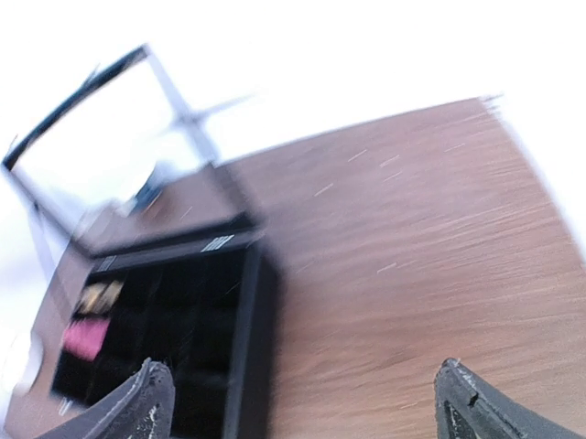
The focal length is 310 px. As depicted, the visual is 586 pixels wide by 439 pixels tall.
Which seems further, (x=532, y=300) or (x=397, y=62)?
(x=397, y=62)

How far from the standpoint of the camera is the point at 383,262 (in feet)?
1.19

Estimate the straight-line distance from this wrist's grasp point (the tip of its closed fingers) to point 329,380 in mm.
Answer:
236

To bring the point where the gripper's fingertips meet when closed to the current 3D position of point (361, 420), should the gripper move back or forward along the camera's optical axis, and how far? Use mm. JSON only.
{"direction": "forward", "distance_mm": 164}

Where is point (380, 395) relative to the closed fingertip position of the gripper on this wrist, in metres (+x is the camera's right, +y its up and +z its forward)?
(0.081, -0.122, 0.174)

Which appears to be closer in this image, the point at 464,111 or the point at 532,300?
the point at 532,300

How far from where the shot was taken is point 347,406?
0.886ft

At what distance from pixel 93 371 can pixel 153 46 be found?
54.6 cm

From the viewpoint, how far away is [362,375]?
28.7cm

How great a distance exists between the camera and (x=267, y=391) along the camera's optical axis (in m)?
0.30

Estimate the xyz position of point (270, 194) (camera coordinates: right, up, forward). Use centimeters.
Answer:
(-4.5, 3.9, 52.0)

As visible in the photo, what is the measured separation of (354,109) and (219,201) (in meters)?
0.30

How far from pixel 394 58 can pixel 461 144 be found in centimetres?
18.3

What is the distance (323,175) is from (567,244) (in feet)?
1.24

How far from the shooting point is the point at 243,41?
459 millimetres

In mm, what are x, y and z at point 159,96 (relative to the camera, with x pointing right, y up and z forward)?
(-272, 240, 541)

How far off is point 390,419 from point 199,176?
0.58 metres

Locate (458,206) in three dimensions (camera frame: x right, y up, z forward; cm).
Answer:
(21.1, 1.5, 37.1)

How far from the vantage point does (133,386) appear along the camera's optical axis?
7.2 centimetres

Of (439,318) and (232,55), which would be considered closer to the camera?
(439,318)

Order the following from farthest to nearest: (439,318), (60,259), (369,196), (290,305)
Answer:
(60,259), (369,196), (290,305), (439,318)

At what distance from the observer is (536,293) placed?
0.26 metres

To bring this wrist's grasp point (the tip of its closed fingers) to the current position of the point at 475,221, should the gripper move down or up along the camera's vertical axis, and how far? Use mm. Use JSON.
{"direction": "up", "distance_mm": 49}

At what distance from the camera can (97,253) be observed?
0.45 m

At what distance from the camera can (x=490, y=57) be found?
0.43 meters

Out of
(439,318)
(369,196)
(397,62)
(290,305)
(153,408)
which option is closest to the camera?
(153,408)

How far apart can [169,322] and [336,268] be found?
22.8cm
